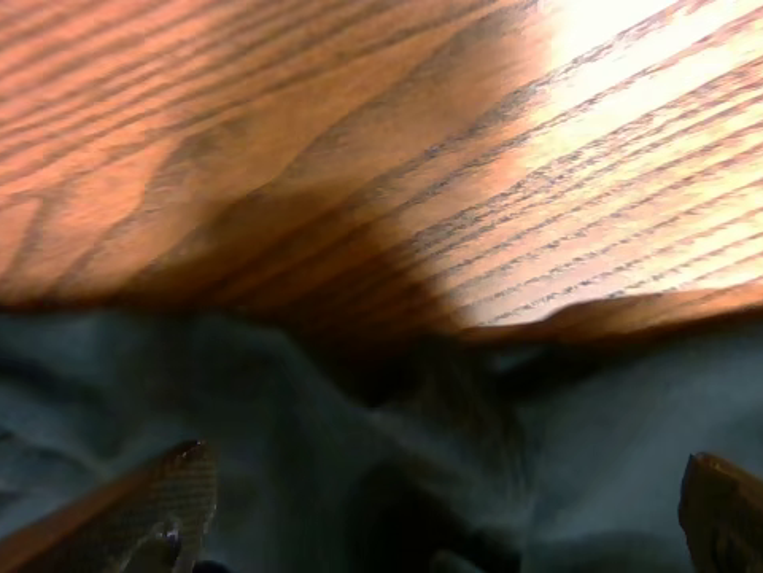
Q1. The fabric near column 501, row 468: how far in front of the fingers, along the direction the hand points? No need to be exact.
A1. 2 inches

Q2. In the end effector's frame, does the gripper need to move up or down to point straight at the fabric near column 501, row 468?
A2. down

